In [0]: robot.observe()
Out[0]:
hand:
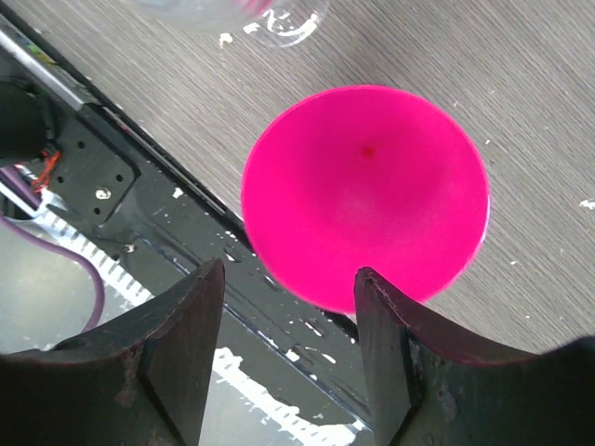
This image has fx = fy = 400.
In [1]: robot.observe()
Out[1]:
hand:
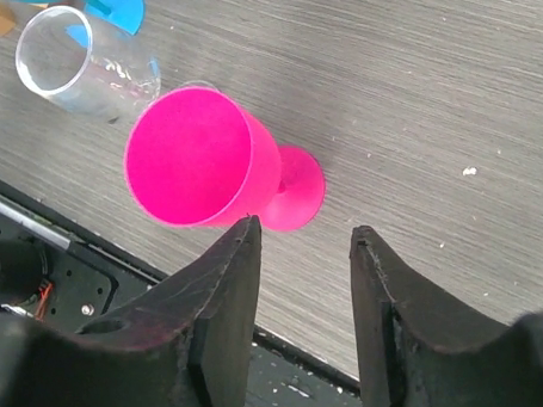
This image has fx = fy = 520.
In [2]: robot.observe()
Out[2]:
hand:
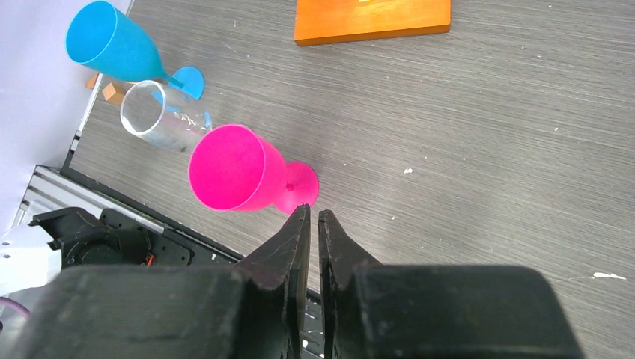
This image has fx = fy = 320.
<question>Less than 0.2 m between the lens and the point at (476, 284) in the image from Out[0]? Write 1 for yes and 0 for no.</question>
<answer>0</answer>
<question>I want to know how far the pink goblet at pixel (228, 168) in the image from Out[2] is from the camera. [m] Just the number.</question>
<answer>0.348</answer>
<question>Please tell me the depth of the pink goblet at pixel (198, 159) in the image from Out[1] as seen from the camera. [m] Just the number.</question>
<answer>0.355</answer>
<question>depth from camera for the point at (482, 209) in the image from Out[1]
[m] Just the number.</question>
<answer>0.394</answer>
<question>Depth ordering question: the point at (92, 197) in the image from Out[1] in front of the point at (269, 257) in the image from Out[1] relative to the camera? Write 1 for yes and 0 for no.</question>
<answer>0</answer>
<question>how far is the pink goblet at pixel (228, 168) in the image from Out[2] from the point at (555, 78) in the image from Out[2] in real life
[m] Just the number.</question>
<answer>0.389</answer>
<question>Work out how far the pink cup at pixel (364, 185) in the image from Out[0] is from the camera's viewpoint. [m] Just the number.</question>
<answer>0.162</answer>
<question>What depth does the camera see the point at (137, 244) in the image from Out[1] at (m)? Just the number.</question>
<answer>0.505</answer>
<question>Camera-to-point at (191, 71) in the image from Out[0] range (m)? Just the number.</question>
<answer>0.296</answer>
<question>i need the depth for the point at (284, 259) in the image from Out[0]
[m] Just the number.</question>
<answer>0.156</answer>
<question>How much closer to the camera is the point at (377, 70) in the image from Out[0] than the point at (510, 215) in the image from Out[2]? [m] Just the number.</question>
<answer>0.097</answer>
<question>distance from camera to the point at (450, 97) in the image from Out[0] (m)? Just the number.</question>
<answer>0.270</answer>
